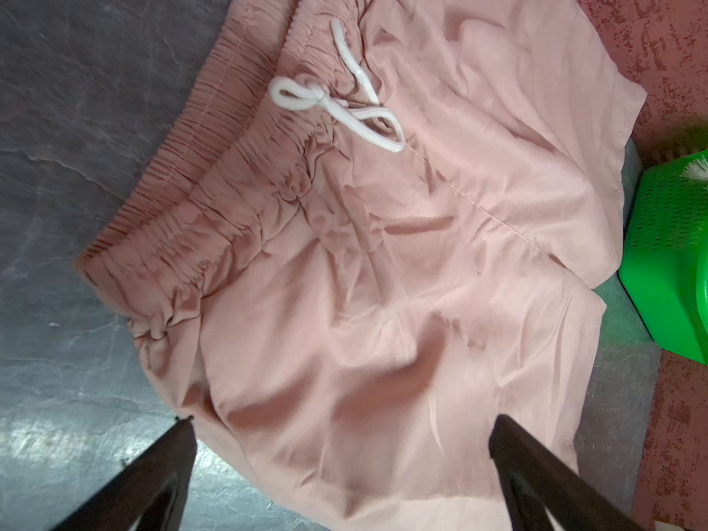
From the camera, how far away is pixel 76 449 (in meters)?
0.126

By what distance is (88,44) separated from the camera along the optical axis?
12.0 centimetres

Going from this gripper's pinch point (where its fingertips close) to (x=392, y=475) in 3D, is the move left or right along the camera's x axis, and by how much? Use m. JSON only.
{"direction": "right", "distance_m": 0.027}

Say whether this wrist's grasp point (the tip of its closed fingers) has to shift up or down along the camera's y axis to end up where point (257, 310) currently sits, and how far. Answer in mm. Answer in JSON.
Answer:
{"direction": "up", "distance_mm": 29}

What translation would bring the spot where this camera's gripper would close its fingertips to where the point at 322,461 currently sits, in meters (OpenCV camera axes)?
(-0.013, 0.050, 0.069)

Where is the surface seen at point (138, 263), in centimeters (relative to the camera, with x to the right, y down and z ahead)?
(-9.2, -0.1, 12.4)

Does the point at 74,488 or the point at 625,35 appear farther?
the point at 625,35

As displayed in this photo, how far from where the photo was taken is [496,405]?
0.252 meters

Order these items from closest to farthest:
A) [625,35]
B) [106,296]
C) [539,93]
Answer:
1. [106,296]
2. [539,93]
3. [625,35]

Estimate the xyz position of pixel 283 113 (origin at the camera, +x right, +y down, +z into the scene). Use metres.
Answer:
(-0.036, -0.072, 0.151)

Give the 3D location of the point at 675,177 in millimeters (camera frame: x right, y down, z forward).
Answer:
(475, -122, 459)

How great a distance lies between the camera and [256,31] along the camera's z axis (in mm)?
158

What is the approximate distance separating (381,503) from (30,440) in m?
0.170

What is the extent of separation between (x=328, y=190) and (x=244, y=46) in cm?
8.2

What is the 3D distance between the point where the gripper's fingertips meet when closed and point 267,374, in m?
0.070

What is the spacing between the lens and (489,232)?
24.8 cm

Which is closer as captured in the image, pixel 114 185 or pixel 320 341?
pixel 114 185

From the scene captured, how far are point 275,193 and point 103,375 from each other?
11.1 centimetres

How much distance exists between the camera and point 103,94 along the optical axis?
124mm

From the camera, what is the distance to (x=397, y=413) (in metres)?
0.189

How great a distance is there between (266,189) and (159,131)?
0.053m

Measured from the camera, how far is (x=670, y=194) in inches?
17.84

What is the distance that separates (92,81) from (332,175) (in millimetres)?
112

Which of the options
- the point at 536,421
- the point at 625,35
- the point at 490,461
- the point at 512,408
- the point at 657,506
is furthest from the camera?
the point at 657,506

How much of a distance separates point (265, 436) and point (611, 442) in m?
0.636

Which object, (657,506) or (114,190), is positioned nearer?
(114,190)

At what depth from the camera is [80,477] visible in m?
0.128
